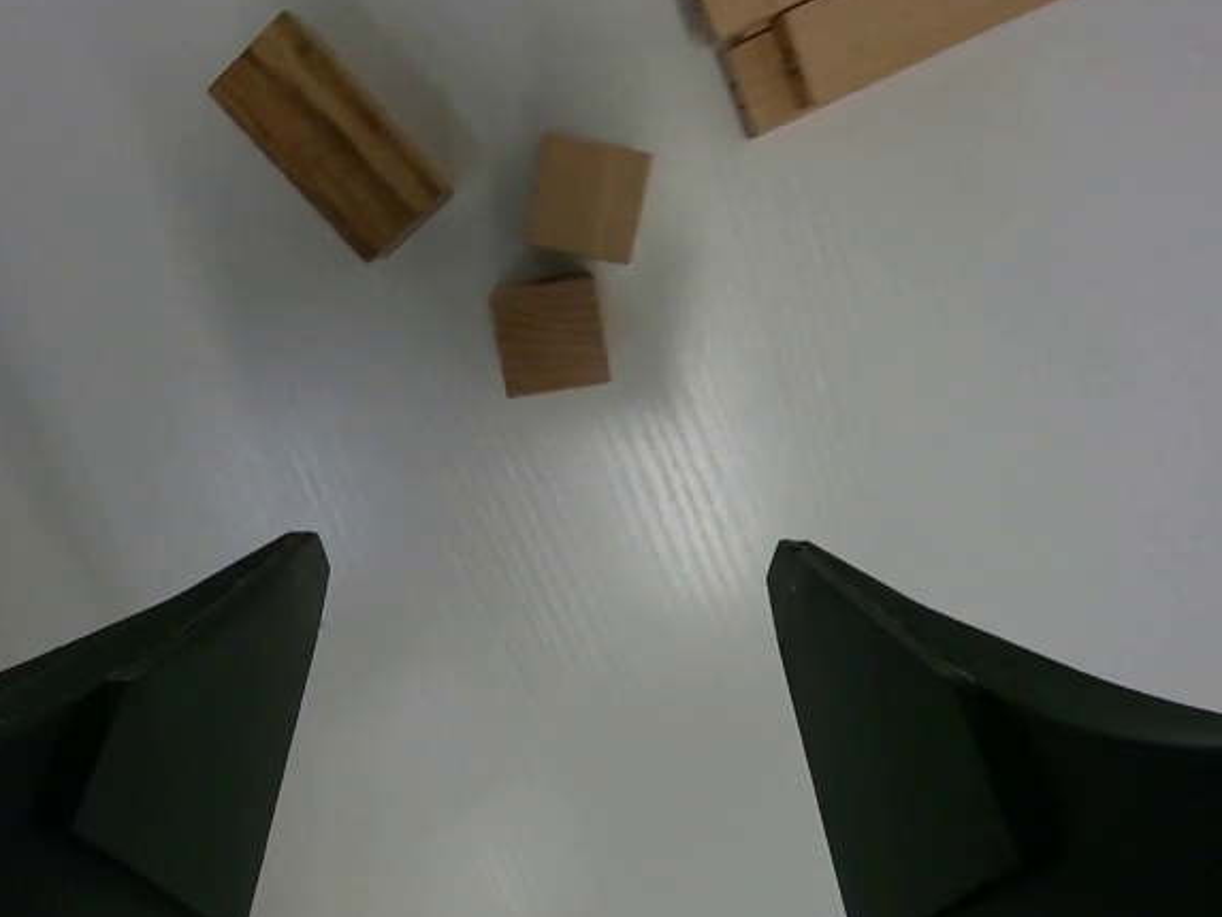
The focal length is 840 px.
Hey, how wide's the grained block at (286, 90) (cm)?
2.9 cm

Estimate the camera's range to the grained block at (286, 90). Answer in cm.
21.2 cm

How long does the grained block at (286, 90) measure from end to end (cm)?
6.1 cm

